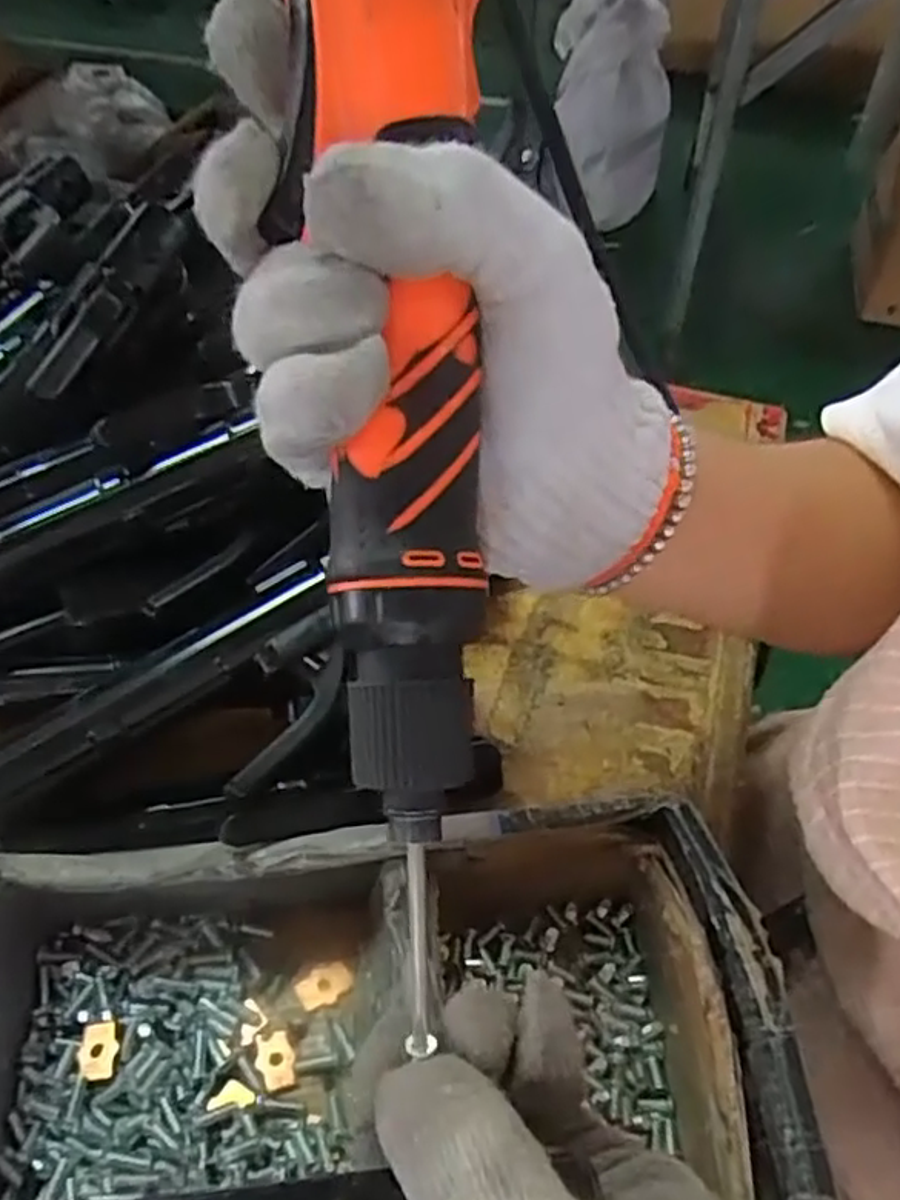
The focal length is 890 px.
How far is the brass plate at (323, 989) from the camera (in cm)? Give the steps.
Edge pixels: (295, 998), (353, 971)
True size ≈ 2.4 cm
Apparent size = √((353 − 295)² + (998 − 971)²) = 64 px
Depth = focal length × true size / apparent size = 890 × 2.4 / 64 = 33.4 cm
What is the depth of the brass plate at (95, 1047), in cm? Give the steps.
Edge pixels: (99, 1021), (99, 1083)
True size ≈ 2.1 cm
Apparent size = 1083 − 1021 = 62 px
Depth = focal length × true size / apparent size = 890 × 2.1 / 62 = 30.1 cm
